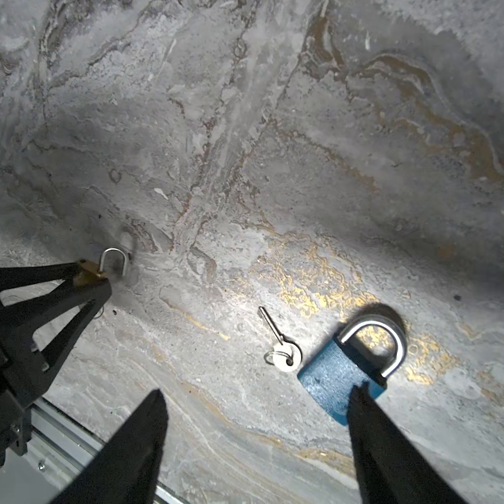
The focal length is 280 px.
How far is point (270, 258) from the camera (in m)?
0.18
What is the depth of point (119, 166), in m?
0.23
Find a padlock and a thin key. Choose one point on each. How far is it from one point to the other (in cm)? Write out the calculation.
Padlock: at (339, 368), depth ≈ 15.7 cm
Thin key: at (261, 310), depth ≈ 18.8 cm
Gap across the image ≈ 4.9 cm
Depth gap = 18.8 - 15.7 = 3.1 cm
Straight-line distance = sqrt(gap across the image^2 + depth gap^2) = sqrt(4.9^2 + 3.1^2) = 5.8 cm
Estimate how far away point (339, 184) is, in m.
0.16
